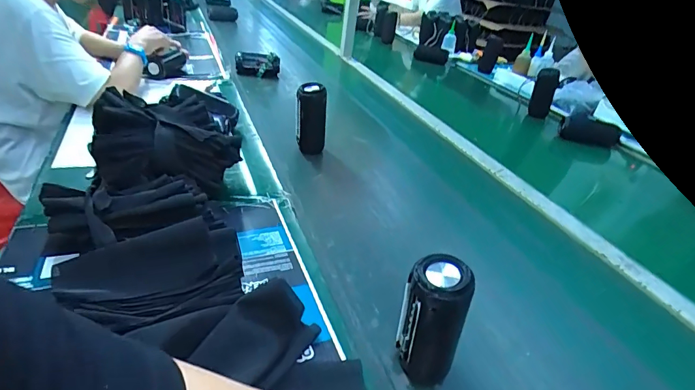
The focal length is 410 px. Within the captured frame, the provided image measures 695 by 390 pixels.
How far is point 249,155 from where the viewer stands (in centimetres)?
79.0

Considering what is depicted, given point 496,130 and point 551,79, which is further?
point 496,130

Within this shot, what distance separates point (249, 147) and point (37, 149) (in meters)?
0.49

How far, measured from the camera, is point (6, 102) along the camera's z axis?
2.746 feet

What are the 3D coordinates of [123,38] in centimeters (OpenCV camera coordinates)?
(-64.0, -44.7, 113.6)

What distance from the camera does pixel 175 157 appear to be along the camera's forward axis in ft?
1.95

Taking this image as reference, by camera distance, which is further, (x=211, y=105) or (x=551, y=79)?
(x=551, y=79)

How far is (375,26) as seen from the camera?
1.80 metres

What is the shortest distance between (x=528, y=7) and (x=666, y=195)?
5.377 feet

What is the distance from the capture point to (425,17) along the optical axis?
67.18 inches

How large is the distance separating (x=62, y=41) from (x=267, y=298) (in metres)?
0.58

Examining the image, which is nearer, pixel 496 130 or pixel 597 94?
pixel 597 94

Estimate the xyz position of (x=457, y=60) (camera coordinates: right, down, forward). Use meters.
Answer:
(0.436, -0.535, 1.615)

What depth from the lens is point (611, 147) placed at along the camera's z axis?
1.08 m

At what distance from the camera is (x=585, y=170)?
123.1 cm

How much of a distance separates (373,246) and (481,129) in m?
1.25

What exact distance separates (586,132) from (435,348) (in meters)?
1.02

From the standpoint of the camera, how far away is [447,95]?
5.689 feet

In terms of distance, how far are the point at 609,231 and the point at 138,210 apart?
1337 mm

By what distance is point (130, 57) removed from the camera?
0.87m

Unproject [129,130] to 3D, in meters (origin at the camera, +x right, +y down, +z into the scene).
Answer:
(-0.304, -0.090, 0.557)

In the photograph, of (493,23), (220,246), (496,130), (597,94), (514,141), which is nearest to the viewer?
(220,246)

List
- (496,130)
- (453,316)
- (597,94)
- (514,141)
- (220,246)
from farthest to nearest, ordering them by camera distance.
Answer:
1. (496,130)
2. (514,141)
3. (597,94)
4. (220,246)
5. (453,316)
